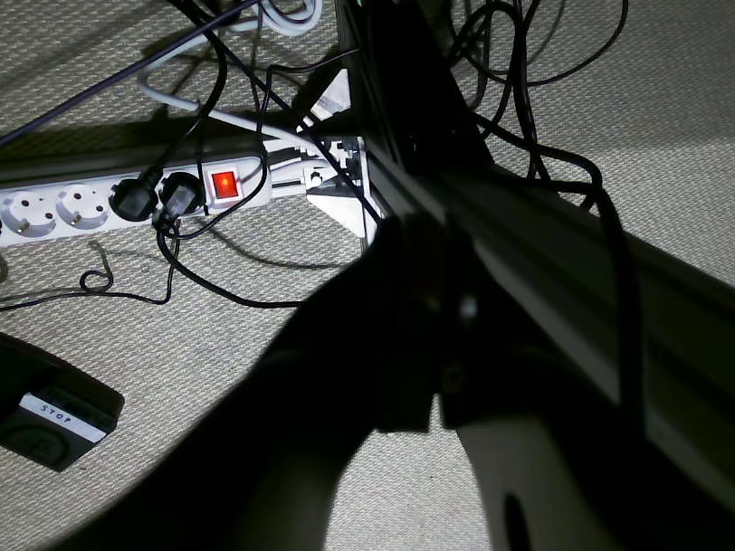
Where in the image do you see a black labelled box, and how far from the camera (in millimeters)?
(5, 394), 521 millimeters

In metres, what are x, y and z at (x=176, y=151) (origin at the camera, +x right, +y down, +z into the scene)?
(-0.164, -0.108, 0.441)

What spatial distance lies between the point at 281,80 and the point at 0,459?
21.95 inches

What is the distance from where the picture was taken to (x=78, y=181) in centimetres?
42.9

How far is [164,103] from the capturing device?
444 millimetres

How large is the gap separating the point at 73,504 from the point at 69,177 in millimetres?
457

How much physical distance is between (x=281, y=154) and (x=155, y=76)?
0.123m

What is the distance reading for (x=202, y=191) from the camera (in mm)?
441

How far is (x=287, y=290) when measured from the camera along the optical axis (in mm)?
573

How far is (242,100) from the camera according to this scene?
1.441 ft

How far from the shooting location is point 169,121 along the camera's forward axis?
0.449m

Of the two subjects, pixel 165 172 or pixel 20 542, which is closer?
pixel 165 172

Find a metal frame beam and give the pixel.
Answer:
(718, 349)

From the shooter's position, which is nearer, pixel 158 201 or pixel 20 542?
pixel 158 201

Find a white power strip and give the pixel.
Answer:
[77, 204]

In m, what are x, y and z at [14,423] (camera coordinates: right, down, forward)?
(-0.354, 0.149, 0.531)

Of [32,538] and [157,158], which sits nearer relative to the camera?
[157,158]

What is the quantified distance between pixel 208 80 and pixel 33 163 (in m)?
0.165

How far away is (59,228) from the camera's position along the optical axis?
0.445 metres

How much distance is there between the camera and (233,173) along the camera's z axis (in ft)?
1.450
